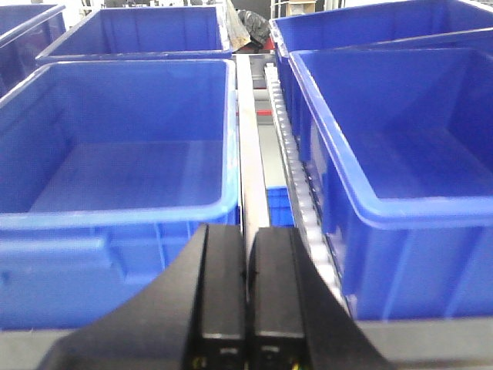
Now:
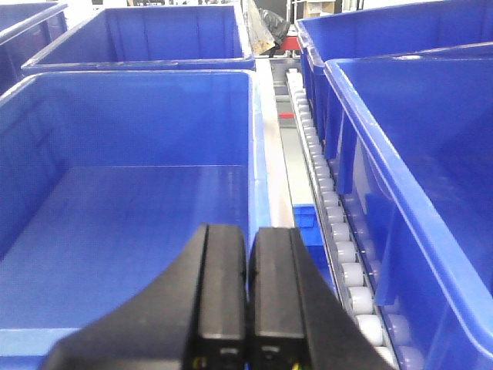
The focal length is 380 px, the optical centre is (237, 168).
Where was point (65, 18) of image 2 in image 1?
[63, 19]
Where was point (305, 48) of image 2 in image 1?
[276, 42]
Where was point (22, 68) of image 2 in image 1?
[36, 59]
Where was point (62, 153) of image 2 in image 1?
[70, 131]
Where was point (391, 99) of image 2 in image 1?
[345, 83]
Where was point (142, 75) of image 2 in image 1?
[138, 64]
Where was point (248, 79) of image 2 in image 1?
[226, 66]
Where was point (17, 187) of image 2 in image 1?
[37, 155]
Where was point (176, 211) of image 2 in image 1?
[168, 176]
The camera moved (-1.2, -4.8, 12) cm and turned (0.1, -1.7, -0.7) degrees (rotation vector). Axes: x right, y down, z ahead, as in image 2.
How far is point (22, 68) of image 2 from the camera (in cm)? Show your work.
Match in image 1: (36, 59)
Lens distortion: small
Corrected for the turn = (36, 59) rotated by (-0.1, 1.7, 0.7) degrees = (52, 59)
Disparity in x = 52 - 22 = 30 px
Pixels from centre = 52 - 237 = -185 px
Depth = (focal length × move right - pixels from centre × move ahead) / disparity = (380 × (-1.2) - (-185) × 12) / 30 = (-456 - (-2220)) / 30 = 1764 / 30 = 58.8 cm
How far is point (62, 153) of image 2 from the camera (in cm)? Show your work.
Match in image 1: (70, 131)
Lens distortion: small
Corrected for the turn = (70, 131) rotated by (-0.1, 1.7, 0.7) degrees = (84, 130)
Disparity in y = 130 - 153 = -23 px
Pixels from centre = 130 - 168 = -38 px
Depth = (focal length × move down - pixels from centre × move ahead) / disparity = (380 × (-4.8) - (-38) × 12) / (-23) = (-1824 - (-456)) / (-23) = -1368 / (-23) = 59.5 cm
